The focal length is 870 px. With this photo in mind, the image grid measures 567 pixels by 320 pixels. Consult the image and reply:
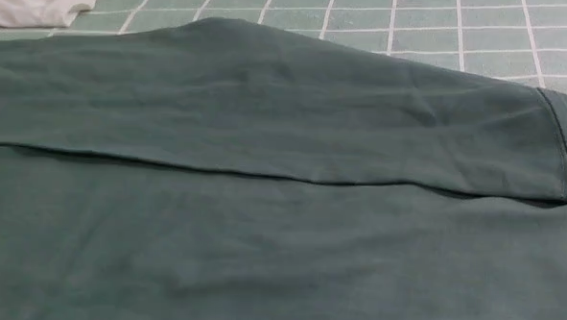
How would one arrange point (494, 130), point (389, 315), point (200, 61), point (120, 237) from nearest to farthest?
1. point (389, 315)
2. point (120, 237)
3. point (494, 130)
4. point (200, 61)

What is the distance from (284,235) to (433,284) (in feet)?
0.26

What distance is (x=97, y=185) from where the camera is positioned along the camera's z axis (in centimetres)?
46.3

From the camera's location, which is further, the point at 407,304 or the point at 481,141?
the point at 481,141

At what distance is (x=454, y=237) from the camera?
39.9 cm

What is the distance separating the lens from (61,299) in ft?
1.27

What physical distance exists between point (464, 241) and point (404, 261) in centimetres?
3.2

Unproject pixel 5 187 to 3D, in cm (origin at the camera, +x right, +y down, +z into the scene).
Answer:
(-14.1, 1.5, 47.1)

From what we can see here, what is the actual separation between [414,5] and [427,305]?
351mm

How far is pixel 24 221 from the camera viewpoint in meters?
0.44

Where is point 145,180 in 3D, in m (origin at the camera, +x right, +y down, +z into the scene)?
(-0.071, 0.011, 0.465)

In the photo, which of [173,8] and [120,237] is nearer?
[120,237]

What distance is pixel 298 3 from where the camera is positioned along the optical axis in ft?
2.23

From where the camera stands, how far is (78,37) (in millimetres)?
645

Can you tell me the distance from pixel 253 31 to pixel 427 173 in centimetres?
18.8

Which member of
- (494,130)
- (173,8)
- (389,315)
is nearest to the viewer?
(389,315)

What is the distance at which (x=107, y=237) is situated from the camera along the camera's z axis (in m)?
0.42

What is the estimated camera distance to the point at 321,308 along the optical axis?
1.196 feet

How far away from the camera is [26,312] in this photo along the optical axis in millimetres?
382

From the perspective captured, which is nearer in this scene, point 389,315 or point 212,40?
point 389,315

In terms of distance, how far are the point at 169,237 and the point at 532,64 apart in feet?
0.90

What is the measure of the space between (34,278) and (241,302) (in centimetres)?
9.6

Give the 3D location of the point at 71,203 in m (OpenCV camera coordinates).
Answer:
(-0.105, 0.022, 0.451)
